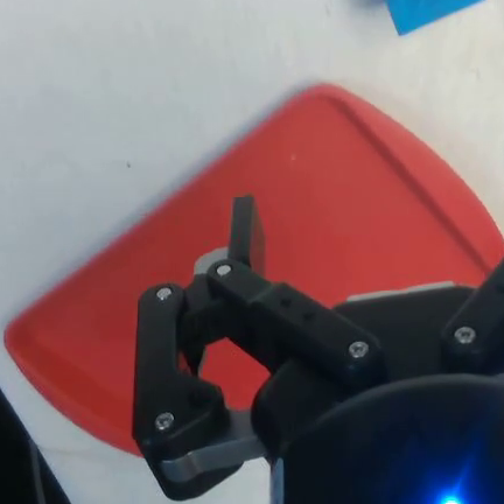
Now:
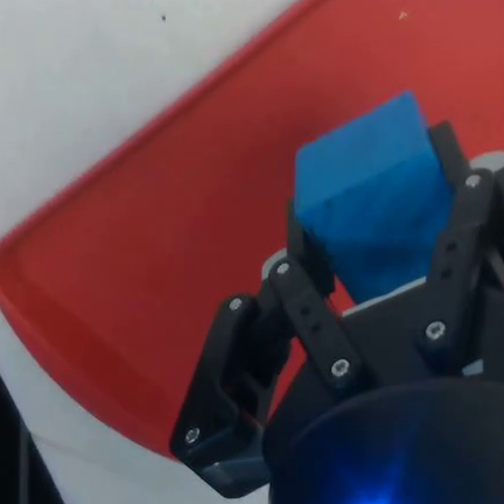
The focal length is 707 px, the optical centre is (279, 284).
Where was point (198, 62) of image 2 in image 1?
[156, 191]
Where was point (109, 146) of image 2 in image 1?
[94, 247]
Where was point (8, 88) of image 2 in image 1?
[18, 215]
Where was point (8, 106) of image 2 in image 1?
[18, 227]
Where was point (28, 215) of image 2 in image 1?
[35, 297]
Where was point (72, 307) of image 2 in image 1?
[72, 358]
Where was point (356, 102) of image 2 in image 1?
[269, 210]
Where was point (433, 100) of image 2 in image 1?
[321, 206]
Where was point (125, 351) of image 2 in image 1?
[115, 386]
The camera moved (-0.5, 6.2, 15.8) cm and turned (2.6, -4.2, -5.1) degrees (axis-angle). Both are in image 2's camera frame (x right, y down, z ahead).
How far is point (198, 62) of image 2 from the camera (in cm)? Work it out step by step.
Match in image 1: (156, 191)
Lens distortion: small
Without the rotation = (156, 191) rotated by (-2.6, 4.2, 5.1) degrees = (216, 216)
Shift in y = 216 - 62 = 154 px
Pixels from centre = 216 - 284 = -68 px
Depth = (focal length · move down - pixels from centre · move ahead) / shift = (707 · 6.2 - (-68) · 15.8) / 154 = (4383.4 - (-1074.4)) / 154 = 5457.8 / 154 = 35.4 cm
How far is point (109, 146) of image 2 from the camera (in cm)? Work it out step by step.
Match in image 1: (94, 247)
Lens distortion: small
Without the rotation = (94, 247) rotated by (-2.6, 4.2, 5.1) degrees = (151, 266)
Shift in y = 266 - 146 = 120 px
Pixels from centre = 266 - 284 = -18 px
Depth = (focal length · move down - pixels from centre · move ahead) / shift = (707 · 6.2 - (-18) · 15.8) / 120 = (4383.4 - (-284.4)) / 120 = 4667.8 / 120 = 38.9 cm
